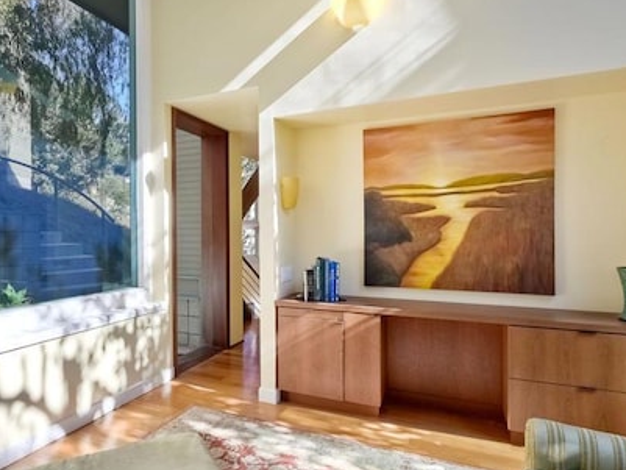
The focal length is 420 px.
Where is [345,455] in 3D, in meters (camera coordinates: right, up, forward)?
(0.17, -1.26, 2.43)

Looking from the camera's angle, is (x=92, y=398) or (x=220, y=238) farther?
(x=220, y=238)

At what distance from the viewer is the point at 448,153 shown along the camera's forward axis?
3172 mm

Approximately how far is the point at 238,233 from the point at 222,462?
273cm

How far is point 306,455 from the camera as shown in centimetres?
239

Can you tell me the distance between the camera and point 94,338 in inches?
105

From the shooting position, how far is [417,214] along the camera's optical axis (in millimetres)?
3234

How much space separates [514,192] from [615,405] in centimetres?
134

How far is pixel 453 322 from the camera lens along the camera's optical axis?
323 cm

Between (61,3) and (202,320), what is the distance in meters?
3.24

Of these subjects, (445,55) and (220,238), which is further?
(220,238)

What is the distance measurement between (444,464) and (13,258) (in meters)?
2.82

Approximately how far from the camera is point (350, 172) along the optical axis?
134 inches

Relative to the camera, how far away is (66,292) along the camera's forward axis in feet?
8.90

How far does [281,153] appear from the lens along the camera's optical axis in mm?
3234

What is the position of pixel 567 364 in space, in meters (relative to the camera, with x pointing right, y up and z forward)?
(1.40, -0.74, 2.62)

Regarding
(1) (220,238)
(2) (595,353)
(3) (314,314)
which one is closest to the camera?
(2) (595,353)

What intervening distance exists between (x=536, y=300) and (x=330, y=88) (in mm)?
2001

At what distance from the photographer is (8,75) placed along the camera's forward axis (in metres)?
2.33

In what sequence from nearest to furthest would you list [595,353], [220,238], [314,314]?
[595,353]
[314,314]
[220,238]

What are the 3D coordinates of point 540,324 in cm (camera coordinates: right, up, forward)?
(127, -51, 263)

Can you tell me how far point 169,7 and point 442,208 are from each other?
2.79m
